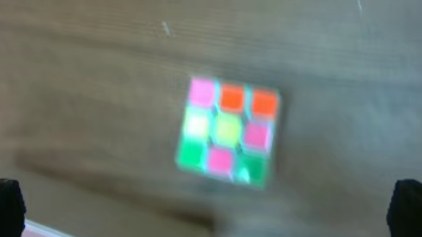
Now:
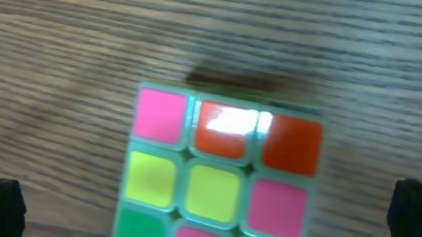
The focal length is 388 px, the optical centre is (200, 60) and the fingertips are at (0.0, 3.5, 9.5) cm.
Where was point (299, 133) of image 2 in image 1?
[266, 99]
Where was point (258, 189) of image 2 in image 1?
[248, 126]
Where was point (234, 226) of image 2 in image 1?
[237, 144]
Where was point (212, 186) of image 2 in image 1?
[227, 127]
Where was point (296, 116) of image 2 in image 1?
[265, 92]
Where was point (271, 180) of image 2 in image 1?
[253, 122]
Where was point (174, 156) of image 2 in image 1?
[209, 115]
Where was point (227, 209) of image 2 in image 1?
[234, 136]
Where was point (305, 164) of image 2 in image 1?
[269, 113]
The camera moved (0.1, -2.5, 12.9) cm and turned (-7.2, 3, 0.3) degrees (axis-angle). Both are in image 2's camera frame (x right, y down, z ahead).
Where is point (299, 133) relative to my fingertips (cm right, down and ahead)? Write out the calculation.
In image 1: (266, 99)
Lens distortion: small
Without the rotation = (266, 99) rotated by (7.2, -3, -0.3) degrees = (245, 50)
Disparity in y = 50 - 133 = -83 px
Pixels from centre = 50 - 60 = -10 px
Depth = (focal length * move down - pixels from centre * move ahead) / disparity = (388 * (-2.5) - (-10) * 12.9) / (-83) = (-970 - (-129)) / (-83) = -841 / (-83) = 10.1 cm
Right of the camera = (x - centre x) * depth / focal length = (299 - 200) * 10.1 / 388 = 2.6 cm
Down from the camera = (y - centre y) * depth / focal length = (133 - 60) * 10.1 / 388 = 1.9 cm
Offset = (right, down, depth) - fingertips = (2.6, 1.9, 10.1) - (0.0, 3.5, 9.5) = (2.6, -1.6, 0.6) cm
Between the fingers? maybe
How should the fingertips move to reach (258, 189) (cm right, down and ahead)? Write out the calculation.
In image 1: (248, 126)
Lens distortion: small
Without the rotation = (248, 126) rotated by (7.2, -3, -0.3) degrees = (227, 76)
Disparity in y = 76 - 189 = -113 px
Pixels from centre = 76 - 60 = 16 px
Depth = (focal length * move down - pixels from centre * move ahead) / disparity = (388 * (-2.5) - 16 * 12.9) / (-113) = (-970 - 206.4) / (-113) = -1176.4 / (-113) = 10.4 cm
Right of the camera = (x - centre x) * depth / focal length = (258 - 200) * 10.4 / 388 = 1.6 cm
Down from the camera = (y - centre y) * depth / focal length = (189 - 60) * 10.4 / 388 = 3.5 cm
Offset = (right, down, depth) - fingertips = (1.6, 3.5, 10.4) - (0.0, 3.5, 9.5) = (1.6, 0.0, 0.9) cm
Between the fingers? maybe
